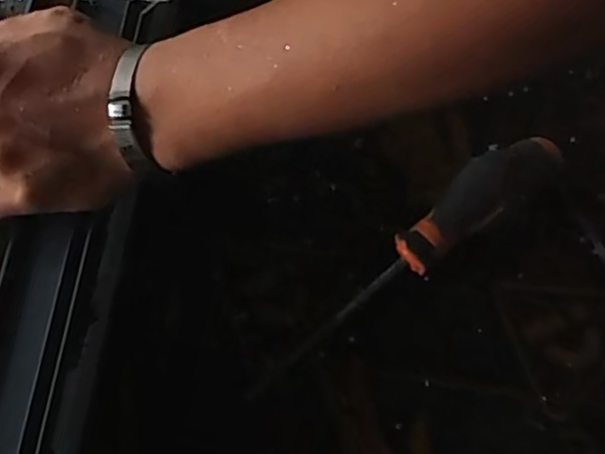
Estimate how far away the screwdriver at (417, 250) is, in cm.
36.0
